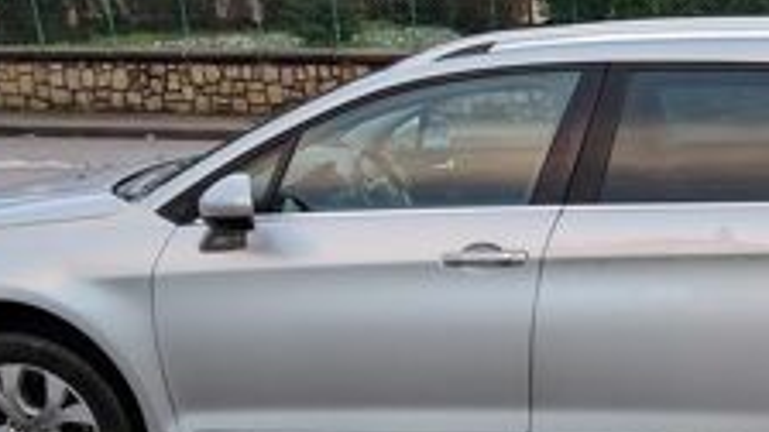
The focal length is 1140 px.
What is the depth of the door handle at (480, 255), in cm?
302.9
